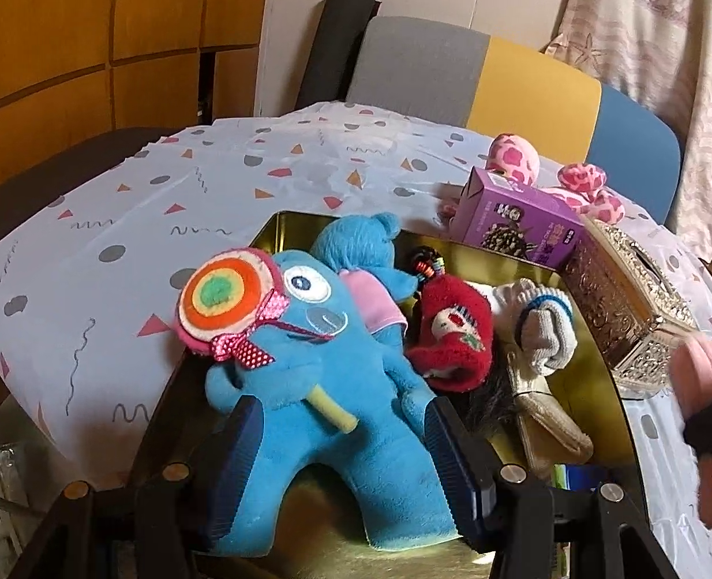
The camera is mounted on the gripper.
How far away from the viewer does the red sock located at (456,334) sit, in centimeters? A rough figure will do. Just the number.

21

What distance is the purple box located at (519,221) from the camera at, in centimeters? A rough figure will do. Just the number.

30

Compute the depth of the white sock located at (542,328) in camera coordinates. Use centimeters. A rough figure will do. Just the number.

21

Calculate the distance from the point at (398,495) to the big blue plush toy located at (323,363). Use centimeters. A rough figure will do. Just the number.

7

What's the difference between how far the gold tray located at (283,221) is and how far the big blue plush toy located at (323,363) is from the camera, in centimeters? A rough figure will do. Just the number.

14

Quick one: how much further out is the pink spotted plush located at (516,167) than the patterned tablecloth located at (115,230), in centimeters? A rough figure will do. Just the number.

5

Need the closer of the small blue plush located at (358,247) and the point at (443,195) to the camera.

small blue plush located at (358,247)

